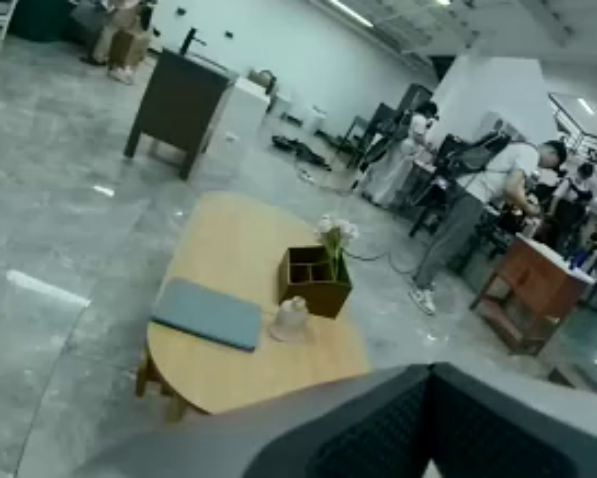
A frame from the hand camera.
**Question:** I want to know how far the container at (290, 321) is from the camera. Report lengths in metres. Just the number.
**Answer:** 0.756

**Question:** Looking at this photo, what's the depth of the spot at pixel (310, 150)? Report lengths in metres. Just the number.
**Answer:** 4.326

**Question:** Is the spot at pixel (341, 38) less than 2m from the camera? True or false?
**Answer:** false

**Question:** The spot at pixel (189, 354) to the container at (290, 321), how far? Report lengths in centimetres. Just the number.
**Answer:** 22.4

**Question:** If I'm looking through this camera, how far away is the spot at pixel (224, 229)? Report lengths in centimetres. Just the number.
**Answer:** 108.3

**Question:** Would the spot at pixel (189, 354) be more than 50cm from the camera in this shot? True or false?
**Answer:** true

